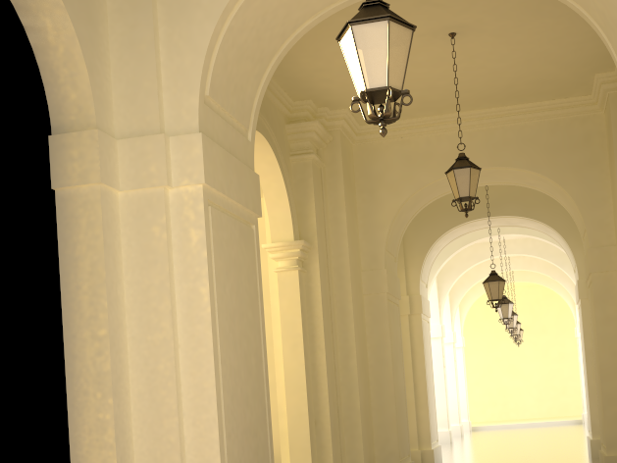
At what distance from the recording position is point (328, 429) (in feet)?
44.2

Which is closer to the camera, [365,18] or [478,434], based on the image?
[365,18]

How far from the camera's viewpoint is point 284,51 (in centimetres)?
883

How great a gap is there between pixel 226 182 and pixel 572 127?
9.08 m

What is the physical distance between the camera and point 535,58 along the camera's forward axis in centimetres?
1315

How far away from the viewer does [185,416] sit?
277 inches

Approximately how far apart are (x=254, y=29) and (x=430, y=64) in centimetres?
560

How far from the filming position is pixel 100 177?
709 cm

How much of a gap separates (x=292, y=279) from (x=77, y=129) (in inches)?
268

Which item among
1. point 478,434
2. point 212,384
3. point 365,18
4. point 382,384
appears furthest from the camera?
point 478,434

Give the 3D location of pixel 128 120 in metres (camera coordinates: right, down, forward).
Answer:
(-1.48, -0.90, 7.51)

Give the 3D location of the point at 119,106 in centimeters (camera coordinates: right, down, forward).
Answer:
(-156, -102, 755)

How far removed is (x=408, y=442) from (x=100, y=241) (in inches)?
410

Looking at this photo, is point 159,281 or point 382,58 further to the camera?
point 159,281

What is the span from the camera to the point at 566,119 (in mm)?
15092

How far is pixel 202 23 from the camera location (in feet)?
24.9

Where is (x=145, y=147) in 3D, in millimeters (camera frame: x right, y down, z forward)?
(-1329, -668, 7387)

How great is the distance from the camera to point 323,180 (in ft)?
48.6

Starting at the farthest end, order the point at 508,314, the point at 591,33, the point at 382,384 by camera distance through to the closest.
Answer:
the point at 508,314, the point at 382,384, the point at 591,33

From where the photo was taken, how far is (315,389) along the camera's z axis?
13.6 meters

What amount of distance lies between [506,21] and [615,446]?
283 inches

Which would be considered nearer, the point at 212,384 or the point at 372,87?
the point at 372,87

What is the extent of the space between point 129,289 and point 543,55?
8.25 meters
